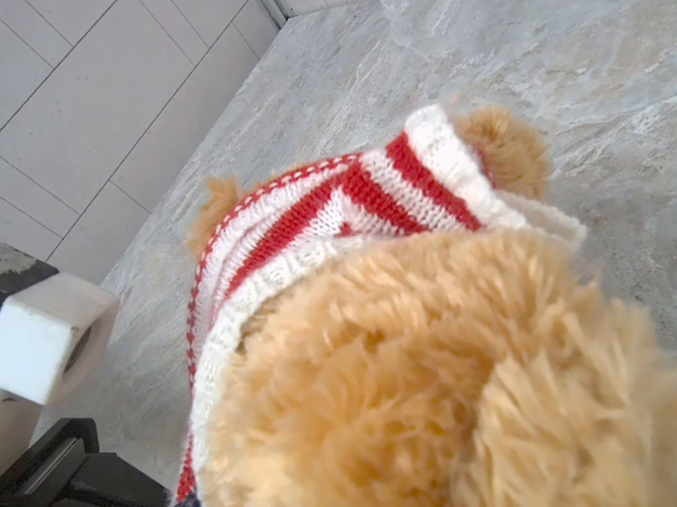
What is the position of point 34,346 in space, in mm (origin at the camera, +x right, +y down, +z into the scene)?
(-92, 27, 154)

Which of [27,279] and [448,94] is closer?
[27,279]

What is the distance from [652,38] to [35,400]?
0.455m

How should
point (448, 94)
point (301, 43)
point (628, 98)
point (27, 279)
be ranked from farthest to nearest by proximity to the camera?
point (301, 43), point (448, 94), point (628, 98), point (27, 279)

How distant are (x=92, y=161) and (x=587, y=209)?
0.636m

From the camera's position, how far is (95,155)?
2.285 feet

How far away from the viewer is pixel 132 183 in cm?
73.2

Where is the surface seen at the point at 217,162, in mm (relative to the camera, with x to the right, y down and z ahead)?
(-156, -109, 660)

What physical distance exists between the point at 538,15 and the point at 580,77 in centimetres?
10.8

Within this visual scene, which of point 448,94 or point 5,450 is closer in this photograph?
point 5,450

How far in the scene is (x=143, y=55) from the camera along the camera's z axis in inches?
28.52

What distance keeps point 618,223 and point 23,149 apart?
67.5 centimetres

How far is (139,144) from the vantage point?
0.733 metres

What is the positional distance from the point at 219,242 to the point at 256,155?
477 mm

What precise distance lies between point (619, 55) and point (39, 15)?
2.152 ft

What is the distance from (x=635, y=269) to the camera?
0.277 meters

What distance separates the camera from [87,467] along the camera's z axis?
0.664 feet

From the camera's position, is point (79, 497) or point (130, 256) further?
point (130, 256)

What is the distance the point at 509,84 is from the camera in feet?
1.417

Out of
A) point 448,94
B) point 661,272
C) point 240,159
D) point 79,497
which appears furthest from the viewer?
point 240,159

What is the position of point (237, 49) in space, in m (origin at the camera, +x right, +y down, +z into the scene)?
(-0.158, -0.304, 0.816)

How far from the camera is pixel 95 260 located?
710 mm

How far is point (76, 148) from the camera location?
681 millimetres
